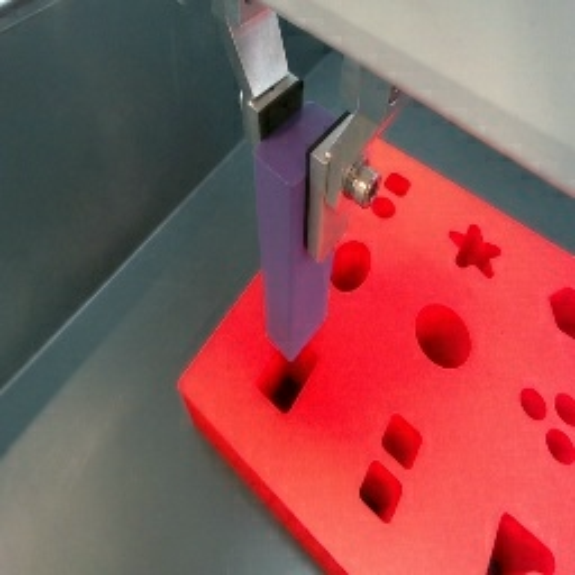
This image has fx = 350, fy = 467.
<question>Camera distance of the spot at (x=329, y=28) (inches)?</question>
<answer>3.2 in</answer>
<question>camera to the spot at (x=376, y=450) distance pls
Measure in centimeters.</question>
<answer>19.1 cm</answer>
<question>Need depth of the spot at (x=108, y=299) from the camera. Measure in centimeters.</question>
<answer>28.7 cm</answer>
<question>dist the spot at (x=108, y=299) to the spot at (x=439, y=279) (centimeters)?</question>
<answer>25.5 cm</answer>
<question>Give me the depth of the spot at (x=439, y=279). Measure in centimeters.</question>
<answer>24.1 cm</answer>
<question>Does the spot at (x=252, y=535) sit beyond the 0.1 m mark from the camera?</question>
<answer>yes</answer>
